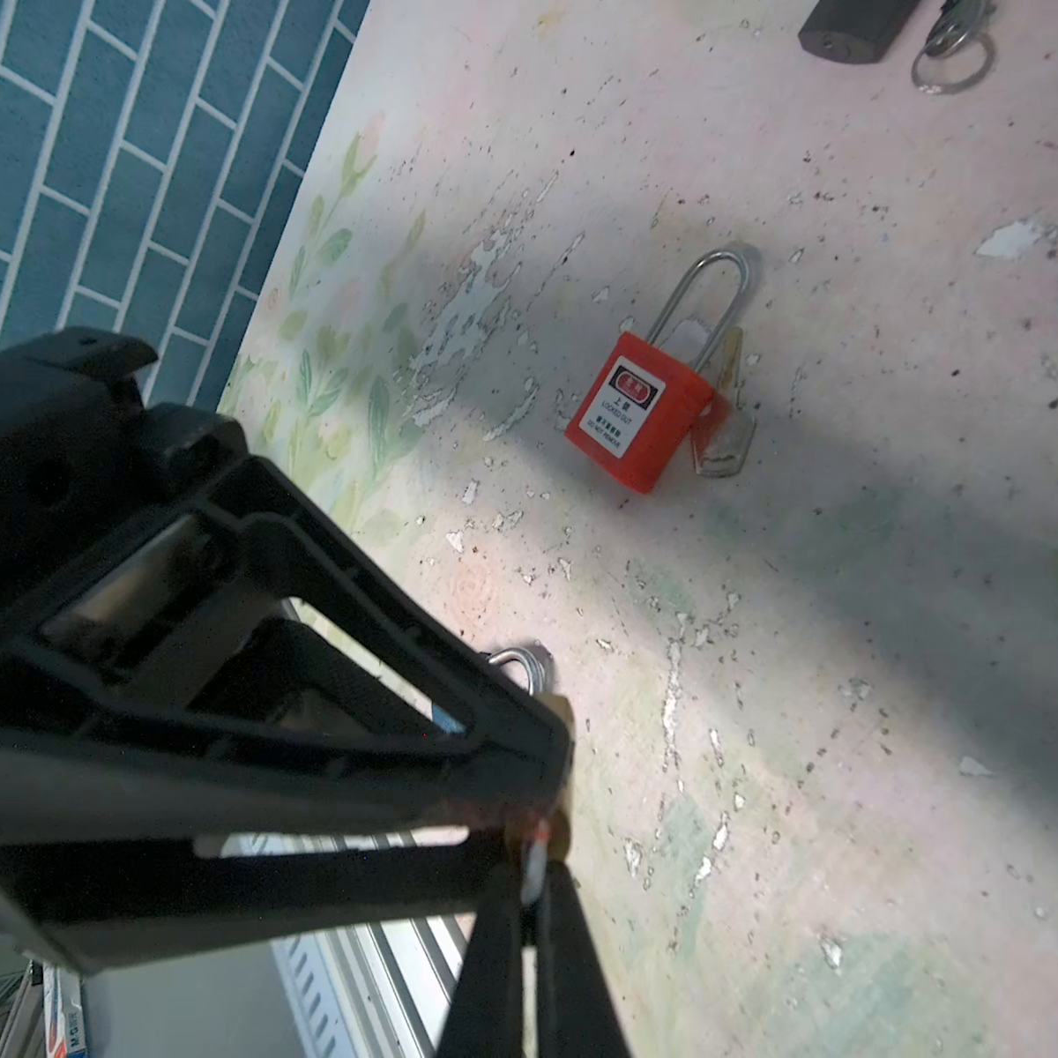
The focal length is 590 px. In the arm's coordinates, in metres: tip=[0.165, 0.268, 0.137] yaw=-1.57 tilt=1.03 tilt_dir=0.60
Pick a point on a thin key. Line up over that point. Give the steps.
Thin key: at (535, 860)
Where the gripper would land: (797, 832)
Error right in the image ≈ 0.007 m (measured in the arm's xy plane; from this camera angle, the point appears left of the landing spot)
Error up in the image ≈ 0.006 m (measured in the arm's xy plane; from this camera angle, the point appears below the landing spot)
Image right, in the arm's axes = (cos(yaw), sin(yaw)) = (cos(-1.57), sin(-1.57)) = (0.001, -1.000)
Image up, in the arm's axes = (-sin(yaw), cos(yaw)) = (1.000, 0.001)
Move = error right × image right + error up × image up = 0.007 × (0.001, -1.000) + 0.006 × (1.000, 0.001) = (0.006, -0.007) m
Goal = tip + move = (0.165, 0.268) + (0.006, -0.007) = (0.171, 0.261) m
Distance to move = √(0.006² + (-0.007)²) = 0.009 m
Lined up before moving (within 0.02 m)? 0.009 < 0.02, so yes
